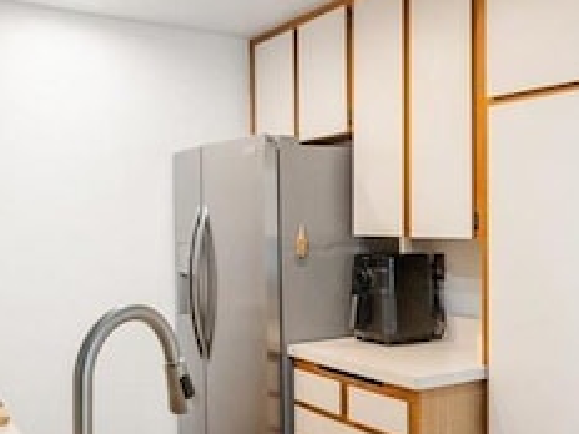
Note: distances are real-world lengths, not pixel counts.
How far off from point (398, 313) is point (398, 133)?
719 millimetres

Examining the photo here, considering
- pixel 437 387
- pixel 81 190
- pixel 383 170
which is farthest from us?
pixel 81 190

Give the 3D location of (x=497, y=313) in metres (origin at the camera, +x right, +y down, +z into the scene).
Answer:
(0.70, 0.32, 2.57)

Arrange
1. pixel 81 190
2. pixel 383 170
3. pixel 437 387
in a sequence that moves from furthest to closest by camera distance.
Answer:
pixel 81 190, pixel 383 170, pixel 437 387

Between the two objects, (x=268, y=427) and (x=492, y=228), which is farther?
(x=268, y=427)

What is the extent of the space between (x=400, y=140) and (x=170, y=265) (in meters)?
1.47

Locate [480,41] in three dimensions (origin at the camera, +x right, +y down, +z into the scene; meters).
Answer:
(0.67, -0.61, 2.68)

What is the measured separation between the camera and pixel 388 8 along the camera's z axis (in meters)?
3.14

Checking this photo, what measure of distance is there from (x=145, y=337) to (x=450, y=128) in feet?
6.26

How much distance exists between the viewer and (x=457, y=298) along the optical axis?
129 inches

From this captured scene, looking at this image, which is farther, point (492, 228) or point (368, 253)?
point (368, 253)

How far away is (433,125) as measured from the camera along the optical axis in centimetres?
288

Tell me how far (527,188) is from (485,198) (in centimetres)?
21

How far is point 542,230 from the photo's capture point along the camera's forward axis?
7.87 ft

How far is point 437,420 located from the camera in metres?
2.55

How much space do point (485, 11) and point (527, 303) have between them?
1.00 meters

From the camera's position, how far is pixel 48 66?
144 inches

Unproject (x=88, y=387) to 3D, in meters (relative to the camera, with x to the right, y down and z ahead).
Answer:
(-0.29, 0.25, 1.11)

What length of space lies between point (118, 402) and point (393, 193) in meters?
1.76

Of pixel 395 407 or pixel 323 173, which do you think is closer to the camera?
pixel 395 407

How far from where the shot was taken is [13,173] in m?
3.56

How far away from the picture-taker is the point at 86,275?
3727 mm

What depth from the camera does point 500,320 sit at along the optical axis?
256cm
